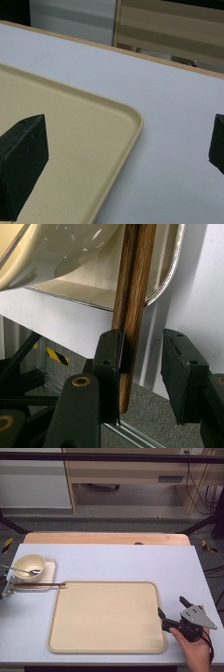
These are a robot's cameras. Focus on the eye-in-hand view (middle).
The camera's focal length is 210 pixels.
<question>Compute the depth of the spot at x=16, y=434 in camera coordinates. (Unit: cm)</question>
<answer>About 5.4 cm</answer>
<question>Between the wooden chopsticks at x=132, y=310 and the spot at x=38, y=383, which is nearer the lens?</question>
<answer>The wooden chopsticks at x=132, y=310</answer>
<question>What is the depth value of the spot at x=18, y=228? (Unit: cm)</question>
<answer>About 13.4 cm</answer>
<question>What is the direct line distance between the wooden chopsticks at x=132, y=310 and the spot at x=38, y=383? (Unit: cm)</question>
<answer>About 133.1 cm</answer>
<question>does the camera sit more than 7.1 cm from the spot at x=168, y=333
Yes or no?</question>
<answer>Yes</answer>
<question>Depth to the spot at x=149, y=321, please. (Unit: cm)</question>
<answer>About 12.3 cm</answer>
